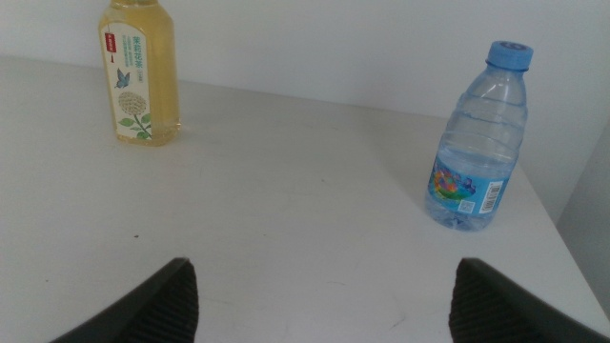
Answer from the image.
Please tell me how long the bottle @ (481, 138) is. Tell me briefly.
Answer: Roughly 16.6 centimetres at its longest.
